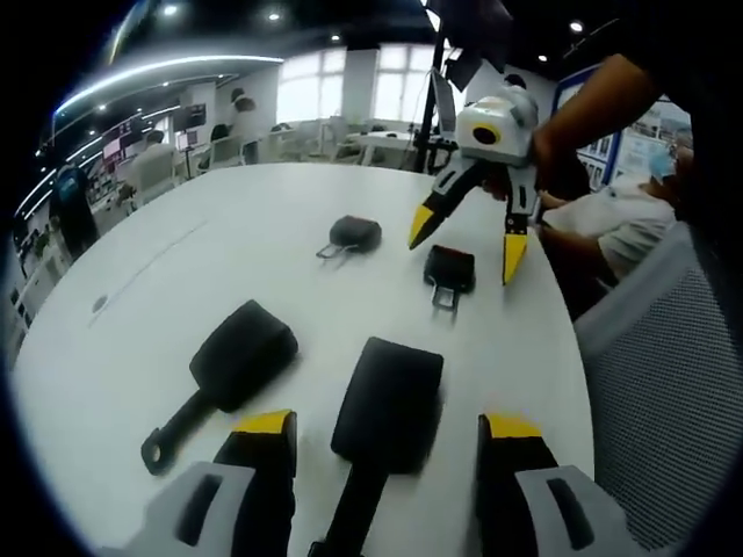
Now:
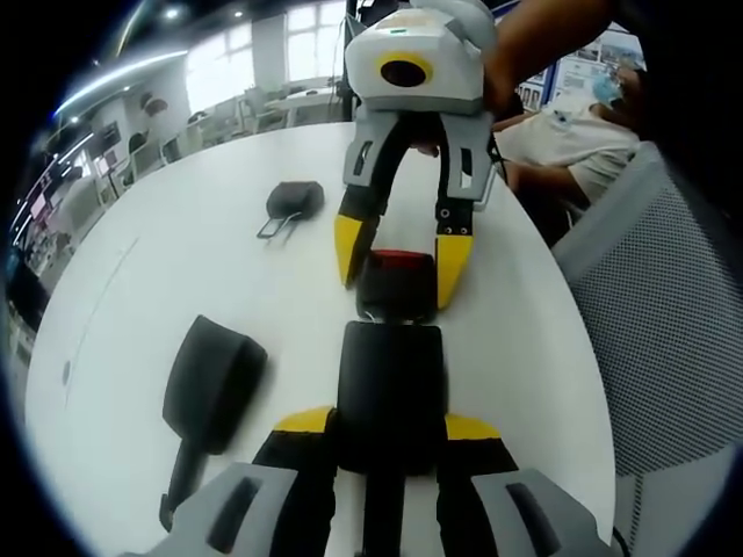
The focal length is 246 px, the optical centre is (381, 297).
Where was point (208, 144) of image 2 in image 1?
[286, 157]
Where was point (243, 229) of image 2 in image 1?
[304, 244]
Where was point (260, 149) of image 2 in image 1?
[333, 177]
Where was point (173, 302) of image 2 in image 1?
[227, 285]
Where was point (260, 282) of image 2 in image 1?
[309, 292]
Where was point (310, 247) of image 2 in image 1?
[359, 276]
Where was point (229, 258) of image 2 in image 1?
[287, 265]
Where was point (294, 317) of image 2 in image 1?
[330, 327]
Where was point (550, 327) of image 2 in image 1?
[553, 391]
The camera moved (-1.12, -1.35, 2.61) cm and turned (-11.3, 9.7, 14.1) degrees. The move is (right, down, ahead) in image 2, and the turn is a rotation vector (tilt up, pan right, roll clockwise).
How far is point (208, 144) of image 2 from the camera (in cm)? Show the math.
Same point in image 1: (286, 157)
Lens distortion: too large to triangulate
Depth: about 249.3 cm
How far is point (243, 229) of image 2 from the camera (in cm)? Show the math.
Same point in image 1: (304, 244)
Lens distortion: too large to triangulate
Depth: about 22.7 cm
